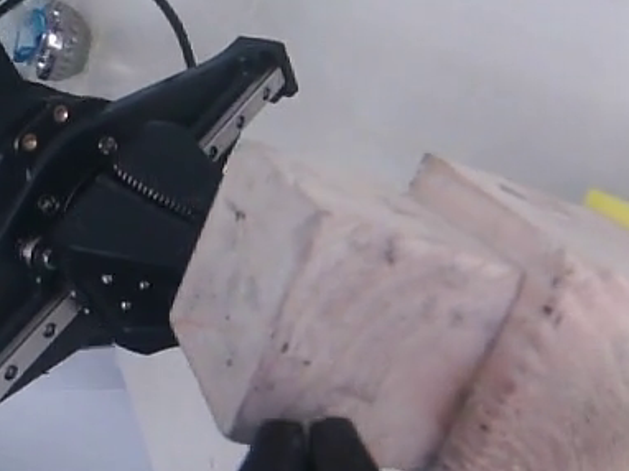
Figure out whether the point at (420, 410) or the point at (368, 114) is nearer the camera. The point at (420, 410).
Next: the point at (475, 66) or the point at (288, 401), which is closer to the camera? The point at (288, 401).
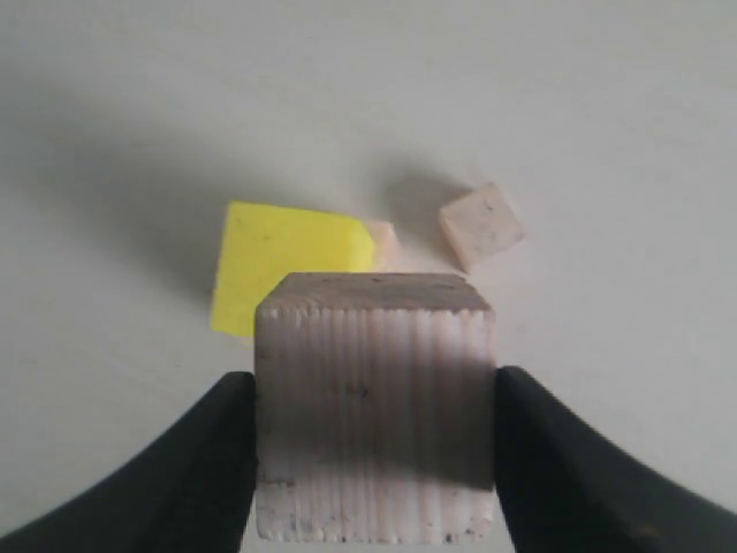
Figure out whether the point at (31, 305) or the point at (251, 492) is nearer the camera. The point at (251, 492).
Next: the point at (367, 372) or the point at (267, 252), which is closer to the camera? The point at (367, 372).
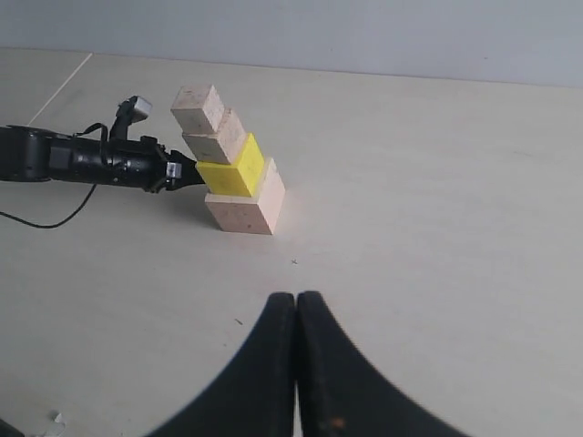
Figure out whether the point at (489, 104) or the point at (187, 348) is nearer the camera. The point at (187, 348).
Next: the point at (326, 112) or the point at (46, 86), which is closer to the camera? The point at (326, 112).
